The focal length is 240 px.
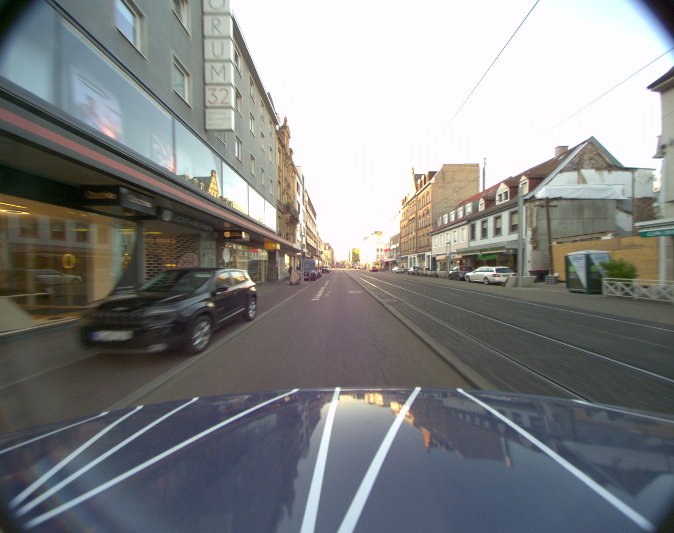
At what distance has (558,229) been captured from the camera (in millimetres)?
19996

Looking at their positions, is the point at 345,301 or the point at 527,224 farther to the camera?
the point at 527,224

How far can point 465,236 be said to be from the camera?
3112 cm

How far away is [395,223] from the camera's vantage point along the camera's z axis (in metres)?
69.6

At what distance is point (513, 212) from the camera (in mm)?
22575

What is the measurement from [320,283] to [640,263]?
20589 millimetres

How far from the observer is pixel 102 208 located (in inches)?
215

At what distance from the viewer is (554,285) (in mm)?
17574

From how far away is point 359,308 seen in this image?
9212mm

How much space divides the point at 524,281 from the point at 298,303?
16460 mm

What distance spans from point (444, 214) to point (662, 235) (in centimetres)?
3252

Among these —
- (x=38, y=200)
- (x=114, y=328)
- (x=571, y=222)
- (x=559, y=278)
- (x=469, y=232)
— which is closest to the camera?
(x=114, y=328)

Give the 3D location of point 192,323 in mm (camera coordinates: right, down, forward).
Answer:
(-2477, 916, 4029)

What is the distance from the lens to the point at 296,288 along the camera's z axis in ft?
58.3

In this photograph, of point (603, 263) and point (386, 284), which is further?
point (386, 284)

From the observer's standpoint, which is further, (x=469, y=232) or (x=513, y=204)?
(x=469, y=232)

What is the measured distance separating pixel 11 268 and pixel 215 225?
705 cm

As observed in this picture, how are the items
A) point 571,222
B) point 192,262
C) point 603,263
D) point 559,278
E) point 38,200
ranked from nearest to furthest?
point 38,200, point 192,262, point 603,263, point 559,278, point 571,222

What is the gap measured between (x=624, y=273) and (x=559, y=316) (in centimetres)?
756

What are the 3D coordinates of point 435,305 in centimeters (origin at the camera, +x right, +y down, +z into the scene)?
(380, 143, 928)

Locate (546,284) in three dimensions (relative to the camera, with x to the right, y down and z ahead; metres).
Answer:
(16.19, 1.19, 18.43)

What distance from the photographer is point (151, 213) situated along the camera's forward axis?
21.3 ft

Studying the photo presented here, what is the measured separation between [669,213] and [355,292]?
16182 millimetres
